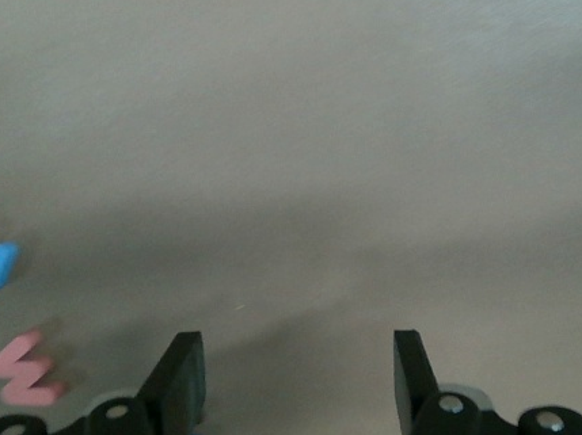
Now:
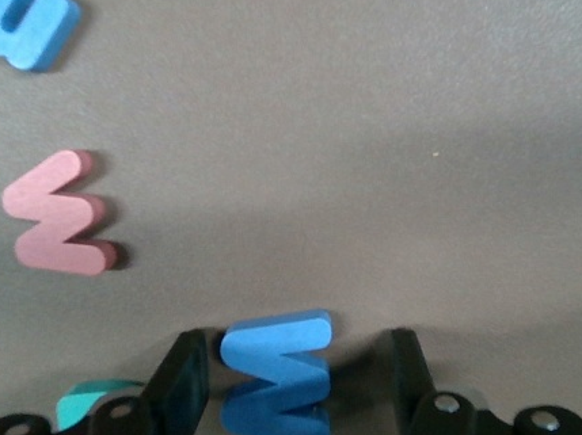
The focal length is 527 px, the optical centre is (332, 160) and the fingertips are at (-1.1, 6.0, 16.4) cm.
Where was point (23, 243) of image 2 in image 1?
[4, 392]
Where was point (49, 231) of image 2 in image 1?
[18, 383]
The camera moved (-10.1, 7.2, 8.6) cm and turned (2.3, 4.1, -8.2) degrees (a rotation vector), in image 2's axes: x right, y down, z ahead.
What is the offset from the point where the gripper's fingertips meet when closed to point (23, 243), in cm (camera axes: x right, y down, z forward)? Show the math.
In image 1: (4, 392)
Lens distortion: small
Without the rotation = (4, 392) rotated by (-2.3, -4.1, 8.2) degrees = (-91, 375)
Disparity in y = 375 − 243 = 132 px
Pixels from centre = 375 − 160 = 215 px
Depth = (focal length × move down − pixels from centre × move ahead) ÷ disparity = (527 × 7.2 − 215 × 8.6) ÷ 132 = (3794.4 − 1849) ÷ 132 = 1945.4 ÷ 132 = 14.7 cm
Right of the camera = (x − centre x) × depth ÷ focal length = (23 − 332) × 14.7 ÷ 527 = -8.6 cm
Down from the camera = (y − centre y) × depth ÷ focal length = (243 − 160) × 14.7 ÷ 527 = 2.3 cm
Offset = (right, down, depth) − fingertips = (-8.6, 2.3, 14.7) − (-1.1, 6.0, 16.4) = (-7.5, -3.7, -1.7) cm
Is that point where the fingertips would close? no
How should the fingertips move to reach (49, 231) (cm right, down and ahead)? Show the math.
In image 1: (18, 383)
Lens distortion: small
Without the rotation = (18, 383) rotated by (-2.3, -4.1, 8.2) degrees = (-74, 367)
Disparity in y = 367 − 231 = 136 px
Pixels from centre = 367 − 160 = 207 px
Depth = (focal length × move down − pixels from centre × move ahead) ÷ disparity = (527 × 7.2 − 207 × 8.6) ÷ 136 = (3794.4 − 1780.2) ÷ 136 = 2014.2 ÷ 136 = 14.8 cm
Right of the camera = (x − centre x) × depth ÷ focal length = (49 − 332) × 14.8 ÷ 527 = -7.9 cm
Down from the camera = (y − centre y) × depth ÷ focal length = (231 − 160) × 14.8 ÷ 527 = 2.0 cm
Offset = (right, down, depth) − fingertips = (-7.9, 2.0, 14.8) − (-1.1, 6.0, 16.4) = (-6.8, -4.0, -1.6) cm
Is that point where the fingertips would close? no
